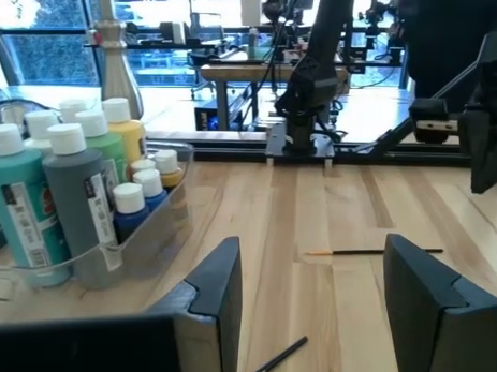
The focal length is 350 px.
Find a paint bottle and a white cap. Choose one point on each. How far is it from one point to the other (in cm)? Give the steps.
Paint bottle: pixel (11, 172), depth ~ 29.8 cm
White cap: pixel (67, 137), depth ~ 30.1 cm
Difference in the image plane ~ 5.6 cm
Depth difference = 30.1 - 29.8 = 0.3 cm
Total distance = sqrt(difference in the image plane**2 + depth difference**2) = sqrt(5.6**2 + 0.3**2) = 5.6 cm
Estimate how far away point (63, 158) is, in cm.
30.5
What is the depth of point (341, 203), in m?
0.516
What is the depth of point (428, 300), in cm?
6.8
